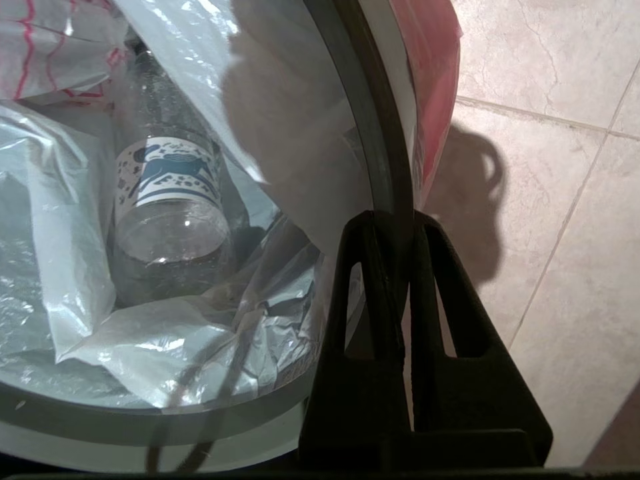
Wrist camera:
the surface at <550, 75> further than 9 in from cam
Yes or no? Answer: Yes
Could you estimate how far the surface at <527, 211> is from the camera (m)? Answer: About 0.421 m
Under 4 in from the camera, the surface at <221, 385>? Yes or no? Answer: No
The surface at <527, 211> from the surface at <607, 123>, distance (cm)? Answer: About 10.7 cm
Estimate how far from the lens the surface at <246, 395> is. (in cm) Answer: About 19.1 cm
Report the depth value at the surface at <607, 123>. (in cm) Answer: About 37.2 cm
